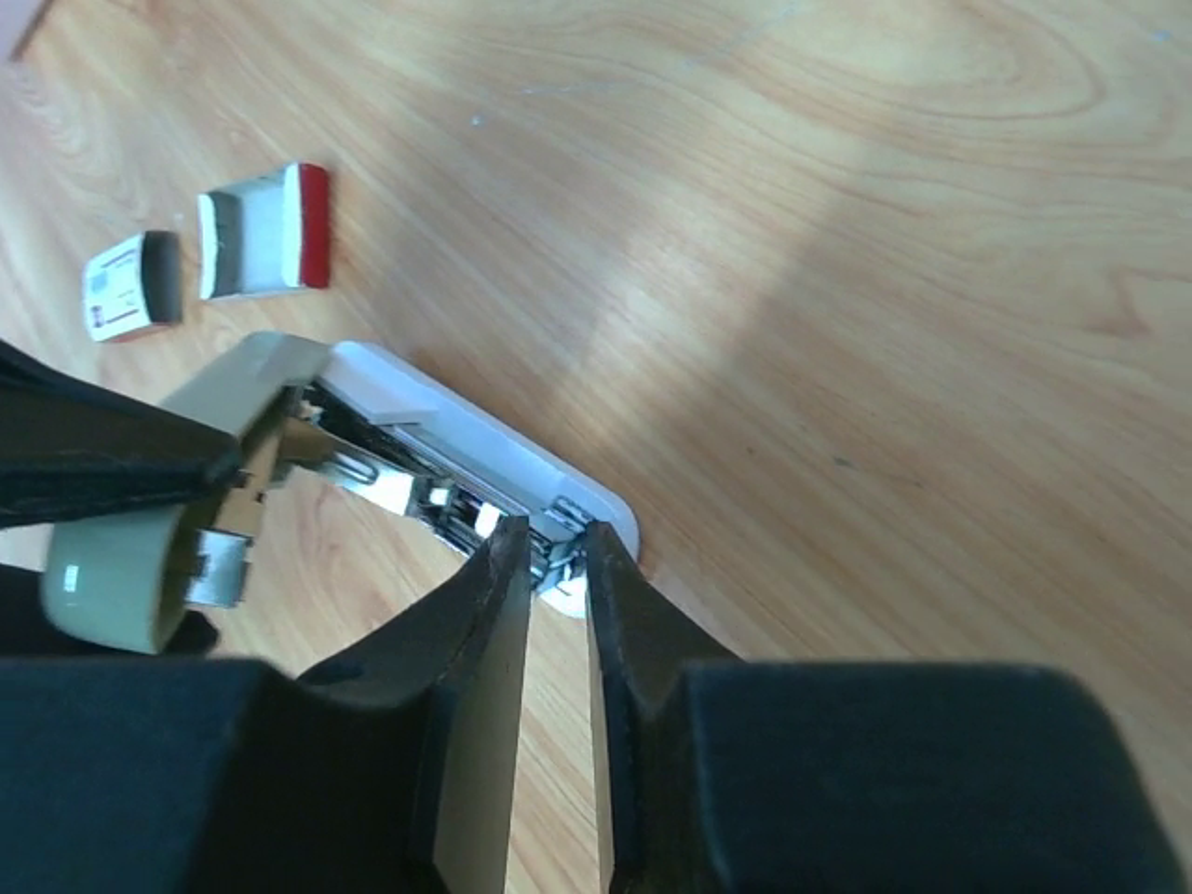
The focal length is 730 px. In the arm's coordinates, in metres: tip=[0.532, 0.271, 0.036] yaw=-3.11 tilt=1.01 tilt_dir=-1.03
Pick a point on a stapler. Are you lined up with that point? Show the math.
Stapler: pixel (345, 410)
Spot straight below the gripper: (614, 526)
Offset right in the picture: about -0.051 m
Offset up in the picture: about 0.026 m
Picture right, in the arm's axes = (cos(yaw), sin(yaw)) = (cos(-3.11), sin(-3.11)) = (-1.000, -0.032)
Picture up, in the arm's axes = (-sin(yaw), cos(yaw)) = (0.032, -1.000)
Move = offset right * picture right + offset up * picture up = -0.051 * (-1.000, -0.032) + 0.026 * (0.032, -1.000) = (0.052, -0.024) m
Goal = tip + move = (0.532, 0.271) + (0.052, -0.024) = (0.584, 0.247) m
Distance to move = sqrt(0.052^2 + (-0.024)^2) = 0.057 m
Lined up (within 0.02 m)? 0.057 >= 0.02, so no
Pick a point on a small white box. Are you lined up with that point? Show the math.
Small white box: pixel (131, 280)
Spot straight below the gripper: (614, 526)
Offset right in the picture: about -0.240 m
Offset up in the picture: about 0.082 m
Picture right, in the arm's axes = (cos(yaw), sin(yaw)) = (cos(-3.11), sin(-3.11)) = (-1.000, -0.032)
Picture up, in the arm's axes = (-sin(yaw), cos(yaw)) = (0.032, -1.000)
Move = offset right * picture right + offset up * picture up = -0.240 * (-1.000, -0.032) + 0.082 * (0.032, -1.000) = (0.243, -0.074) m
Goal = tip + move = (0.532, 0.271) + (0.243, -0.074) = (0.775, 0.197) m
Distance to move = sqrt(0.243^2 + (-0.074)^2) = 0.254 m
Lined up (within 0.02 m)? 0.254 >= 0.02, so no
